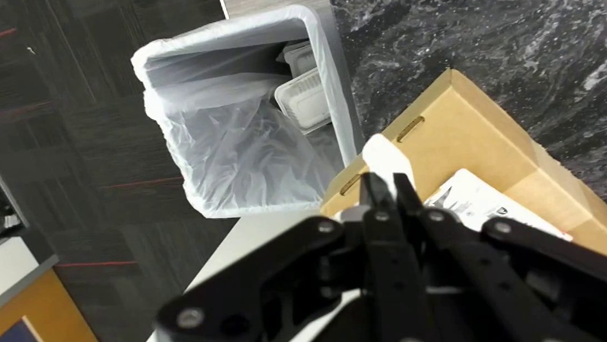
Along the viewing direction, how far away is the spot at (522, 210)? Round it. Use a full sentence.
The spot at (522, 210) has a depth from the camera of 0.4m.
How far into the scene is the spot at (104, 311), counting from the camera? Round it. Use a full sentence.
From where the picture was taken, the spot at (104, 311) is about 2.7m away.
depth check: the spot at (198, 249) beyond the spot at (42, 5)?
yes
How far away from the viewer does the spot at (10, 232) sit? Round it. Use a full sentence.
Along the camera's viewing axis, the spot at (10, 232) is 2.4m out.
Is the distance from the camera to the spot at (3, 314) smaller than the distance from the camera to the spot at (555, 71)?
no
